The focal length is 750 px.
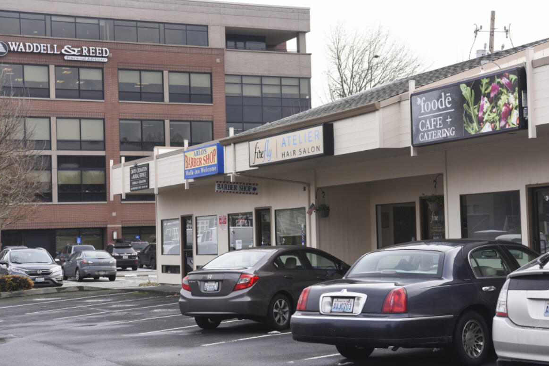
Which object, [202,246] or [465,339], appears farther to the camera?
[202,246]

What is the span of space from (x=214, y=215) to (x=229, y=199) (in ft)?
3.43

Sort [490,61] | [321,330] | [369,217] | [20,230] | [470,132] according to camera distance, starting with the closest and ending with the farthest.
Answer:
1. [321,330]
2. [470,132]
3. [490,61]
4. [369,217]
5. [20,230]

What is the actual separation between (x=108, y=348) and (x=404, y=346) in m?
4.98

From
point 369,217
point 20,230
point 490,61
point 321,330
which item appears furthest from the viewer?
point 20,230

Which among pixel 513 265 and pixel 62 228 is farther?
pixel 62 228

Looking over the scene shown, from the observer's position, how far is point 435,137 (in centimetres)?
1290

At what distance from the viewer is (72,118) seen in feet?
166

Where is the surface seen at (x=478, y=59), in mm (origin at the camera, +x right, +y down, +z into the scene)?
(4762, -2881, 17486)

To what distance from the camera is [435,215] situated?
54.7 ft

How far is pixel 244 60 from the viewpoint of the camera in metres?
55.8

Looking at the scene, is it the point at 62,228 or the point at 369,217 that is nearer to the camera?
the point at 369,217

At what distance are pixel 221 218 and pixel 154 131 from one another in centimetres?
3151

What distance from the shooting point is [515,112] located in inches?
449

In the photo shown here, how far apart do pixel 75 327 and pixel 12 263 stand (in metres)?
14.5

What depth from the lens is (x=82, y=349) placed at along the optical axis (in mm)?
10967

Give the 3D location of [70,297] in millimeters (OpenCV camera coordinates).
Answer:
(-5918, 3335, 21769)

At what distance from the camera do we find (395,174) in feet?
52.2

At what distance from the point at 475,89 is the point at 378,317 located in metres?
5.65

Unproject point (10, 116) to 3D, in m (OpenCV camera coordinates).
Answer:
(-8.76, -2.22, 24.94)

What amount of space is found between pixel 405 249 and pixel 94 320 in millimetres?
8522

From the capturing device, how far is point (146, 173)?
2365 centimetres

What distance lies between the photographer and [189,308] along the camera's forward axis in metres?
12.2
